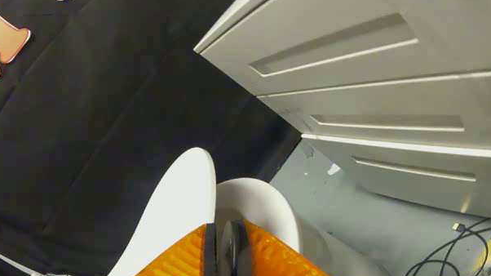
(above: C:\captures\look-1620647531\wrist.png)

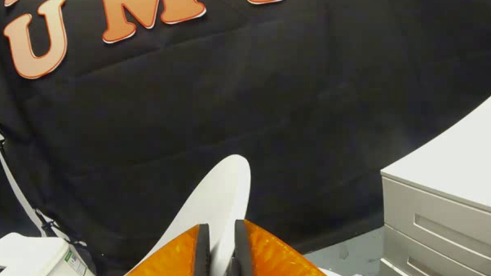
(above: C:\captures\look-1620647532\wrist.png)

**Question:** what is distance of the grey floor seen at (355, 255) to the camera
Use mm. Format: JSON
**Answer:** {"estimate_mm": 1008}

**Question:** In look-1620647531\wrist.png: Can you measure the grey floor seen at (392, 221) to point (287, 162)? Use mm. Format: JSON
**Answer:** {"estimate_mm": 558}

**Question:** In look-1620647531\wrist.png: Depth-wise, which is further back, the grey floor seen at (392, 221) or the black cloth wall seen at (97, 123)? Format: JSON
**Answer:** {"estimate": "black cloth wall"}

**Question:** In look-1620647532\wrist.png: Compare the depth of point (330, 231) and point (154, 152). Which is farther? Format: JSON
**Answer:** {"estimate": "point (330, 231)"}

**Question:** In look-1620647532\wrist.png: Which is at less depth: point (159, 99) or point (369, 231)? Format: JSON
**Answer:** {"estimate": "point (159, 99)"}

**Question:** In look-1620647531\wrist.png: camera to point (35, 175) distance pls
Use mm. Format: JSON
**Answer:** {"estimate_mm": 754}

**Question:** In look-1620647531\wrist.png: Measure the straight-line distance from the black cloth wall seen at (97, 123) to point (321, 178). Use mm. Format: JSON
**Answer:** {"estimate_mm": 773}

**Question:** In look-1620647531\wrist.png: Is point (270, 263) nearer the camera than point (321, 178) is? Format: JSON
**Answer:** {"estimate": true}

